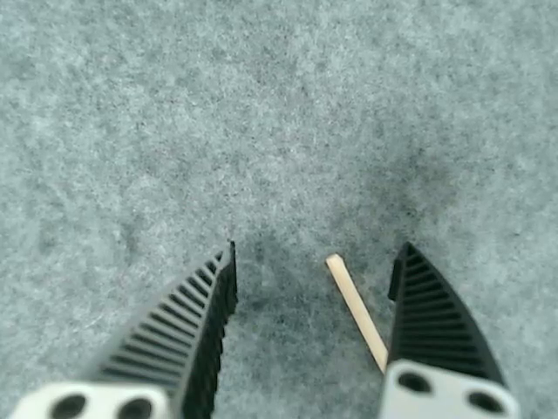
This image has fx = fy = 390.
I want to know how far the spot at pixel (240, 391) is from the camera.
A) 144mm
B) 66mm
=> A) 144mm
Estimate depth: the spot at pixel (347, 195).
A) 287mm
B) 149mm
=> B) 149mm
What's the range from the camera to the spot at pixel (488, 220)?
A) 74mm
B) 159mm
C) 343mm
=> B) 159mm
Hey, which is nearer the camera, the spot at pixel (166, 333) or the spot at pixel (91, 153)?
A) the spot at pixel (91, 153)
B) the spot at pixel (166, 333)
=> B) the spot at pixel (166, 333)
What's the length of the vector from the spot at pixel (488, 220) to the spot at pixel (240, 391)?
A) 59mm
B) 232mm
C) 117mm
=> C) 117mm
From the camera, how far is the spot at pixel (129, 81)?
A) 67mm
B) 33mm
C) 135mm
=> C) 135mm
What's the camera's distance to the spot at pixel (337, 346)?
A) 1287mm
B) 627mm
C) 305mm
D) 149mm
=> D) 149mm
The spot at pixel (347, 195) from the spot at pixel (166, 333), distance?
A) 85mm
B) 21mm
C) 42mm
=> A) 85mm
